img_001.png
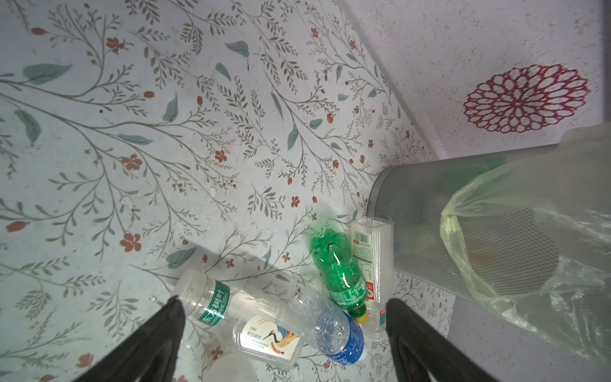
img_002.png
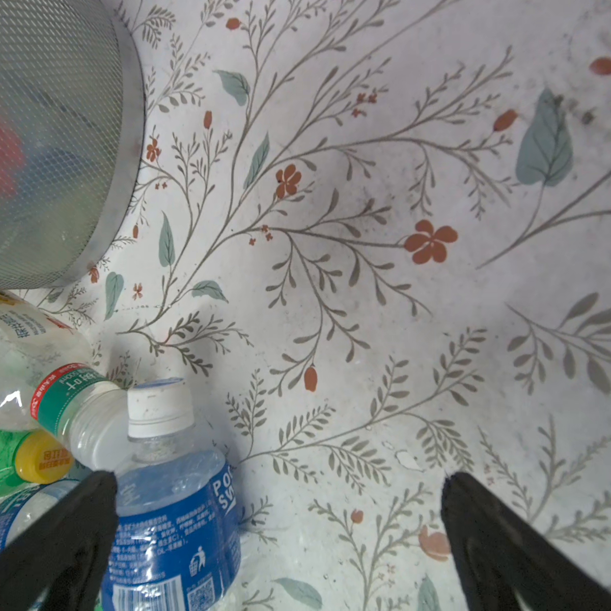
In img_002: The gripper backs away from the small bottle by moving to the right.
